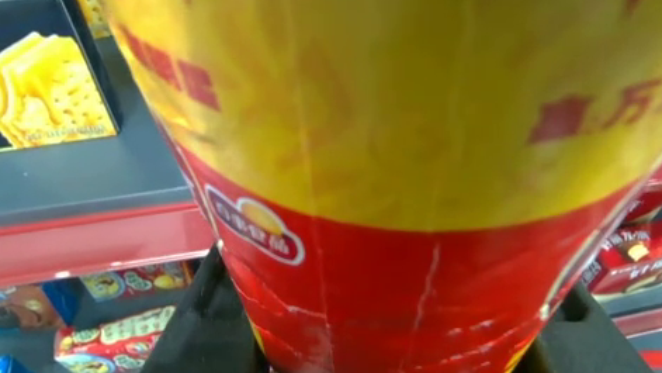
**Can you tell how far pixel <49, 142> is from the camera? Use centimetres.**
32.4 centimetres or so.

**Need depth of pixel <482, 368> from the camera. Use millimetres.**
About 70 millimetres from the camera.

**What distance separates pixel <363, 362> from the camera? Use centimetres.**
Depth: 6.7 centimetres.

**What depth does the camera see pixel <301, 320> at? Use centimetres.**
Depth: 6.2 centimetres.

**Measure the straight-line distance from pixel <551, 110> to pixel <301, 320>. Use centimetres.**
~4.1 centimetres

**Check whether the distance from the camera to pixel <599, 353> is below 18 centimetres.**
yep

